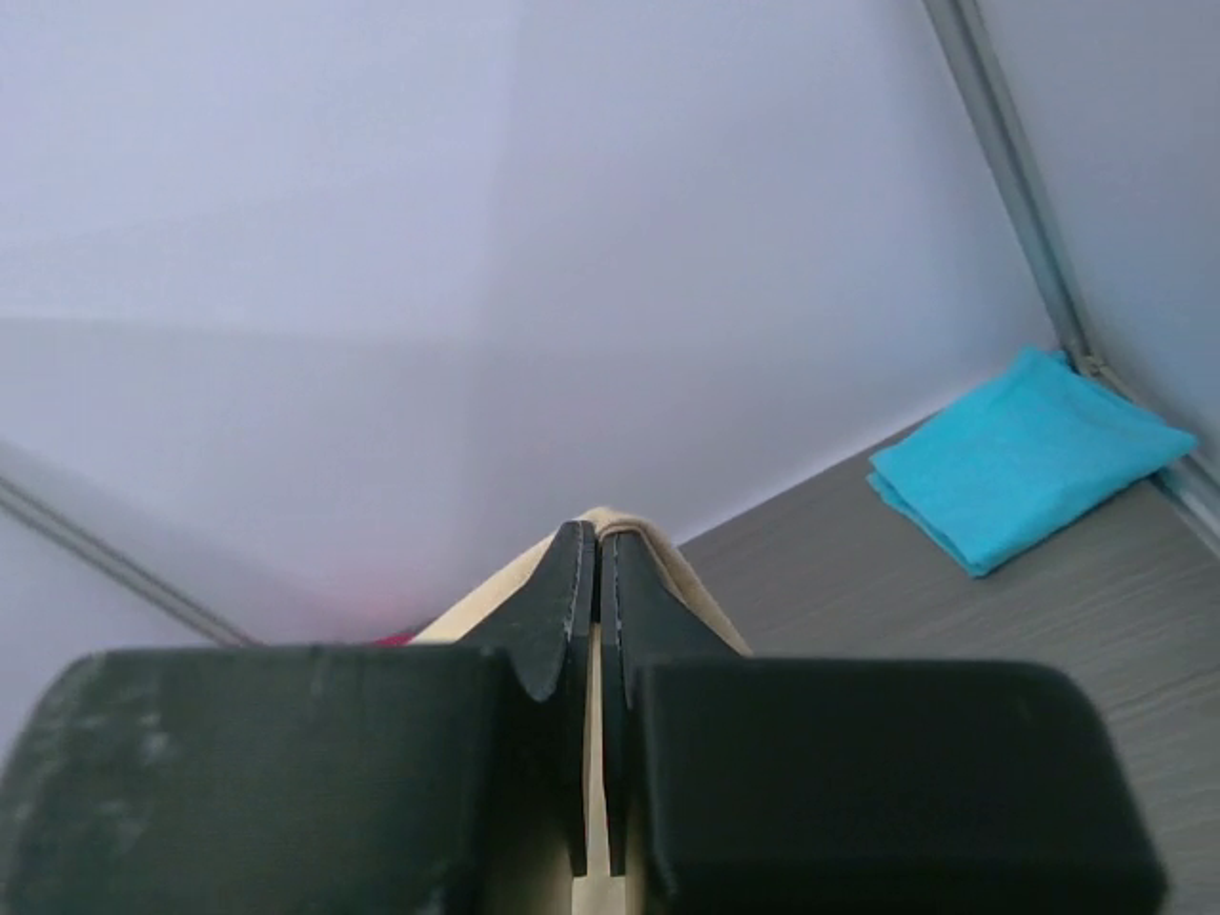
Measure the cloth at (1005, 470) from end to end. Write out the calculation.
True size: about 23.3 cm
Opposite edges: (922, 528), (1115, 394)
Size in the image = sqrt((1115 - 922)^2 + (528 - 394)^2) = 235 px
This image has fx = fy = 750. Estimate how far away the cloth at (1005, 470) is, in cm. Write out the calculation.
Distance = focal length * true size / size in the image = 750 * 23.3 / 235 = 74.4 cm
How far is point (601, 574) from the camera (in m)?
0.115
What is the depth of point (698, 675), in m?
0.035
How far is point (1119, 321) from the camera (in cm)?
71.2
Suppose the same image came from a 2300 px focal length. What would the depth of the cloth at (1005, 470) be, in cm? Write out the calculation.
Distance = focal length * true size / size in the image = 2300 * 23.3 / 235 = 228.0 cm
